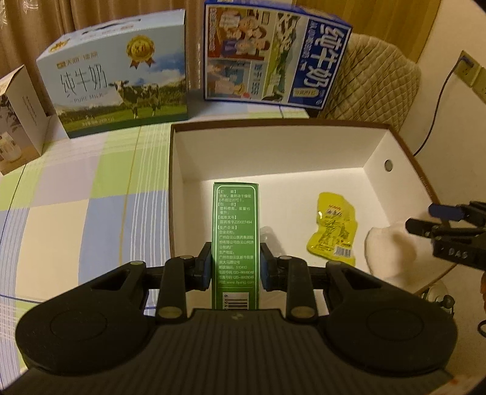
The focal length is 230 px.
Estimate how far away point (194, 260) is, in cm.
11.3
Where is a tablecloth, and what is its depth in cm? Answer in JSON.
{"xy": [76, 197], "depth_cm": 31.3}
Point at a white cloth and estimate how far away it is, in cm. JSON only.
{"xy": [389, 246], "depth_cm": 26.9}
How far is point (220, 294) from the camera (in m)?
0.125
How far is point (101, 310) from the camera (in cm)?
5.4
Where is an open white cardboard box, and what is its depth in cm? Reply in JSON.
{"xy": [273, 145], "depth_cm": 30.9}
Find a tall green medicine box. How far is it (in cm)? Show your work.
Pixel: (236, 230)
Edges: (211, 245), (258, 245)
Apparent size = 258 − 211 = 47 px
Physical size ≈ 2.8 cm
Distance from the camera = focal length × physical size / apparent size = 230 × 2.8 / 47 = 13.7 cm
